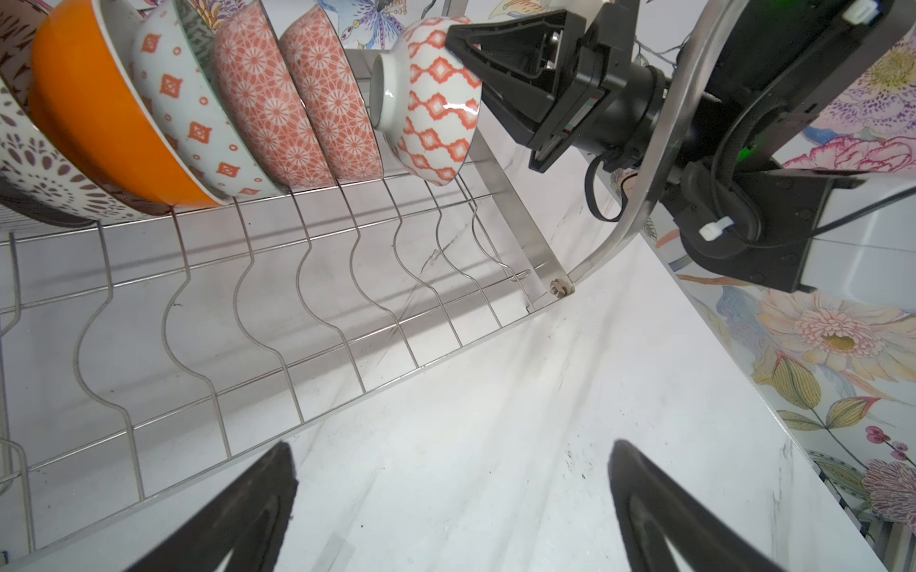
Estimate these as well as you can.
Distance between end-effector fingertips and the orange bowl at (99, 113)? 207 millimeters.
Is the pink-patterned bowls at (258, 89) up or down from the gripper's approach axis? Up.
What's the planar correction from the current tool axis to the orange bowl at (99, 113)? 159 millimeters to the left and 85 millimeters up.
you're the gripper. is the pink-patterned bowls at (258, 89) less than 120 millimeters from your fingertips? No.
